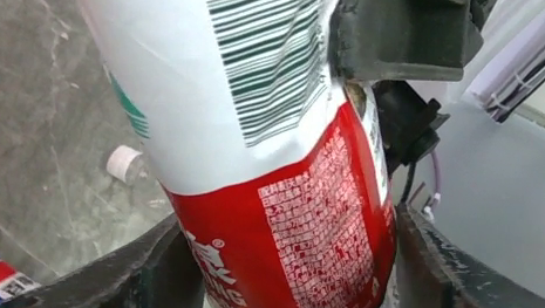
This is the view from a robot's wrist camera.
| depth reading for the spot at pixel (x=8, y=142) | 47.5 cm. |
| point-to-point distance the spot at pixel (x=8, y=142)–the spot at pixel (x=347, y=57) | 45.6 cm. |
| more distant: the spot at pixel (x=21, y=32) or the spot at pixel (x=86, y=193) | The spot at pixel (x=21, y=32). |
| camera-to-spot at pixel (x=301, y=79) distance | 8.9 cm. |
